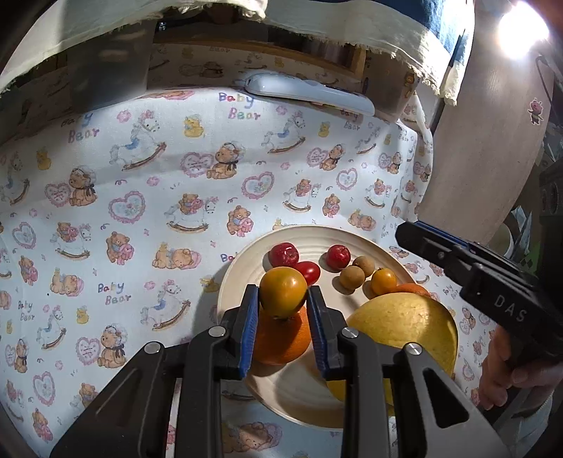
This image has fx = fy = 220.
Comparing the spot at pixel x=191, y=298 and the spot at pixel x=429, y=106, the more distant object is the spot at pixel x=429, y=106.
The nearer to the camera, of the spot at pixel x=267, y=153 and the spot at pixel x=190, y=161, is the spot at pixel x=190, y=161.
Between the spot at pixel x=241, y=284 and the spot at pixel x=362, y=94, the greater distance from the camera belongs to the spot at pixel x=362, y=94.
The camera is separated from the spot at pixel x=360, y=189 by 290 mm.
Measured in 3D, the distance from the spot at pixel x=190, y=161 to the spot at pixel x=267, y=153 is 73 mm.
